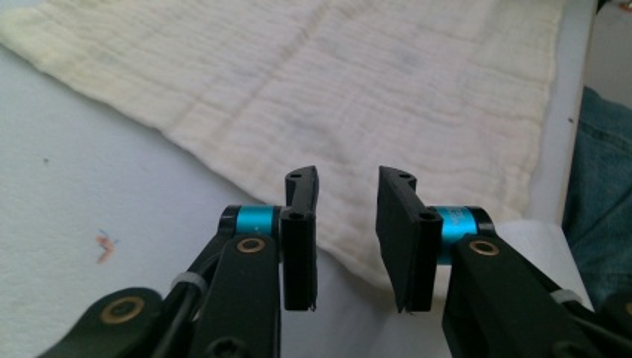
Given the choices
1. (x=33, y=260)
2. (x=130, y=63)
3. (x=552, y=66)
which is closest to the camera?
(x=33, y=260)

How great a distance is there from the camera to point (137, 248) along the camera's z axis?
0.398ft

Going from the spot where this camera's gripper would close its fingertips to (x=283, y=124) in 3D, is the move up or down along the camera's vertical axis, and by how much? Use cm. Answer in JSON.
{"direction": "up", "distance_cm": 3.4}

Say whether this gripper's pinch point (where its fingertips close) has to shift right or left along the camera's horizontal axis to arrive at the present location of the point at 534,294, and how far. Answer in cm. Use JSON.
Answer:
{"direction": "right", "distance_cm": 2.9}

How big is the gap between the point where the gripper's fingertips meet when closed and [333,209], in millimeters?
22

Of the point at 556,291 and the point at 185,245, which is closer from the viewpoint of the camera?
the point at 556,291

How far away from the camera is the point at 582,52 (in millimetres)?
208

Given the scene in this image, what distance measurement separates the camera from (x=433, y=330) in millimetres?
112

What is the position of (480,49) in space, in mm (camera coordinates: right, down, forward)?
(103, -81, 201)

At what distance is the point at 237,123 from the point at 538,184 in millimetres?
145

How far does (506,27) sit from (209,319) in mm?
253

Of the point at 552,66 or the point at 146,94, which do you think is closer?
the point at 146,94

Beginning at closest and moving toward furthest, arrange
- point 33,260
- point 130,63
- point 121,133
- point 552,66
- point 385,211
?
point 385,211 → point 33,260 → point 121,133 → point 130,63 → point 552,66

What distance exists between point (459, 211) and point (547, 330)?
0.035 meters

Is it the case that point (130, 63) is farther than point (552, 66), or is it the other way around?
point (552, 66)

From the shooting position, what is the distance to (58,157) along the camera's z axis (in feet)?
0.464

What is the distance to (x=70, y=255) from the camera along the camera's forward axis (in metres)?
0.118

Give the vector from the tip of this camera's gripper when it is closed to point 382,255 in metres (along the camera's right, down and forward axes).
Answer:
(0.010, 0.015, -0.018)

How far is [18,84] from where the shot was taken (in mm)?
164

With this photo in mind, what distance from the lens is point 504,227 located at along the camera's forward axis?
11.8cm

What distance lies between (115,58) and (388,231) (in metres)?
0.178

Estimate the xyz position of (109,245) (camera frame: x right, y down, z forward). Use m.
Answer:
(-0.078, 0.025, 0.121)

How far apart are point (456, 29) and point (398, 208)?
0.597 feet

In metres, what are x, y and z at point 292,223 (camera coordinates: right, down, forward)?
(-0.005, 0.010, 0.074)

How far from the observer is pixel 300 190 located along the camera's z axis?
0.088 m

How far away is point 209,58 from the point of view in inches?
7.18

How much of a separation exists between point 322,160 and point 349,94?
1.82 inches
